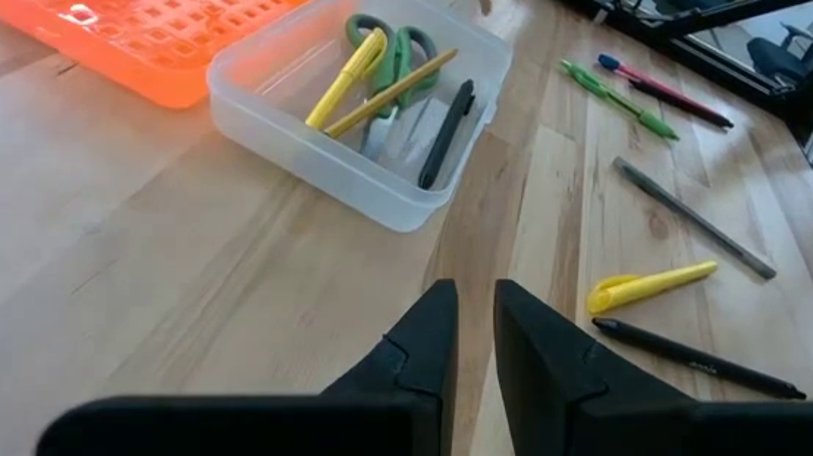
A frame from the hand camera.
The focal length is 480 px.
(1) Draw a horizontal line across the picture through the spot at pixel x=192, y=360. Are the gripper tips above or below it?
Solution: In the picture, the gripper tips are above the spot at pixel x=192, y=360.
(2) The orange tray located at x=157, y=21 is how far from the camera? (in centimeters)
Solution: It's about 28.4 cm away.
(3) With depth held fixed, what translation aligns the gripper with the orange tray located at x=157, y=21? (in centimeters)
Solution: Move 18.0 cm left and 7.3 cm up.
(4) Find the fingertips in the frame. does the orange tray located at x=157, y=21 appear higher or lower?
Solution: In the frame, the orange tray located at x=157, y=21 appears higher than the fingertips.
